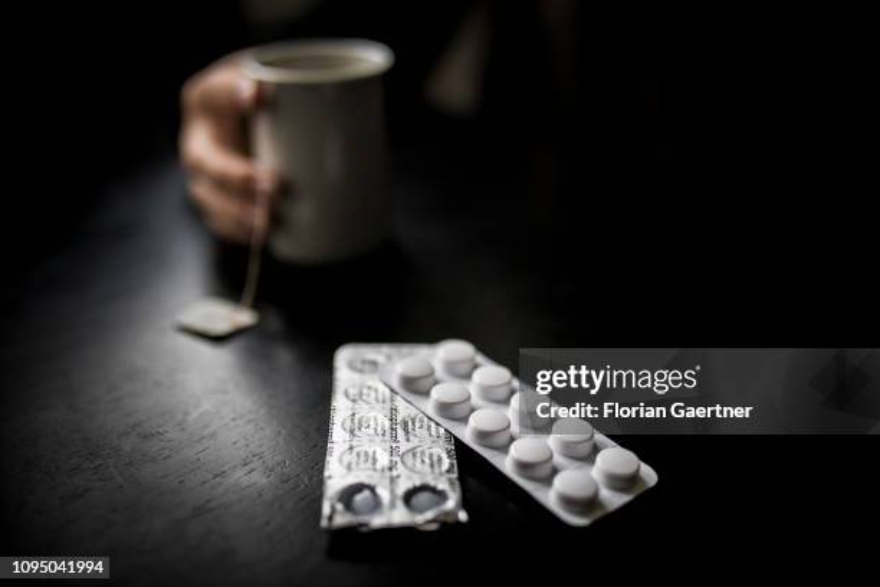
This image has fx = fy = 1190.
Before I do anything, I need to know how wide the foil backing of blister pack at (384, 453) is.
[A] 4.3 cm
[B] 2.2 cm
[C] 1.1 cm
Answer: [A]
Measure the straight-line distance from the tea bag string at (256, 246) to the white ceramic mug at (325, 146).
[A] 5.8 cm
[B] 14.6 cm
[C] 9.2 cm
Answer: [A]
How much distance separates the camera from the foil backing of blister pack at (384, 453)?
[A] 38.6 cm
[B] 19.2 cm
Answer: [A]
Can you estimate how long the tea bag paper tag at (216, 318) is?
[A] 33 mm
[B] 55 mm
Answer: [A]
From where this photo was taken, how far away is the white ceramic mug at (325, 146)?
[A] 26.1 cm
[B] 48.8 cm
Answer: [B]
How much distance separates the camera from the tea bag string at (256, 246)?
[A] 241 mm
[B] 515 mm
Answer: [B]
